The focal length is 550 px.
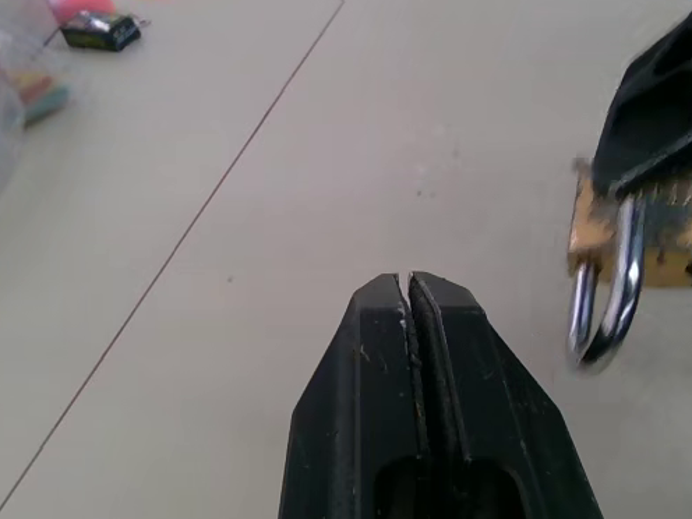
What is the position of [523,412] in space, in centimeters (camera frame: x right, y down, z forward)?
(2.0, 1.7, 6.3)

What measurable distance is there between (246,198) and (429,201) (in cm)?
9.0

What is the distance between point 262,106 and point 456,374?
0.29 meters

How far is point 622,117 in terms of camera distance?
0.10 metres

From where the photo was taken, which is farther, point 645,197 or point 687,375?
point 687,375

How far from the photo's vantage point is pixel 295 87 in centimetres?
33.8

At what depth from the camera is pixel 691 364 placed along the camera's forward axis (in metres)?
0.20

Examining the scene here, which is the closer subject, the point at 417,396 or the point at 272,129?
the point at 417,396

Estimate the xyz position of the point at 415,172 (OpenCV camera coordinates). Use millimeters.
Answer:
(35, -44, 278)

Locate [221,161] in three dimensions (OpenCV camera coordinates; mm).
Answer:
(-67, -53, 297)

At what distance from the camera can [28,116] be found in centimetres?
31.4

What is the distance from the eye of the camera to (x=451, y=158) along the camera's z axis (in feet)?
0.93

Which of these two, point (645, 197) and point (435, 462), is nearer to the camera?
point (435, 462)

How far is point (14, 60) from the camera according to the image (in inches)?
13.47

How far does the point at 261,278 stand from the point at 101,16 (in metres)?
0.28

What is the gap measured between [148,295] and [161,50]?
220 millimetres

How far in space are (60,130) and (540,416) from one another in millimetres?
339

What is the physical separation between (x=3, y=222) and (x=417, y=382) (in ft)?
0.92

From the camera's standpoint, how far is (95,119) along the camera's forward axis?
333 millimetres

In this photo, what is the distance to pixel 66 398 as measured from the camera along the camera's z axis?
0.692 feet

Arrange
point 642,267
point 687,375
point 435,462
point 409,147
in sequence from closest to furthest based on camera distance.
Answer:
point 435,462
point 642,267
point 687,375
point 409,147

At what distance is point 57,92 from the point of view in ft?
1.09

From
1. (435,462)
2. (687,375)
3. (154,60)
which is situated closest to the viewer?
(435,462)
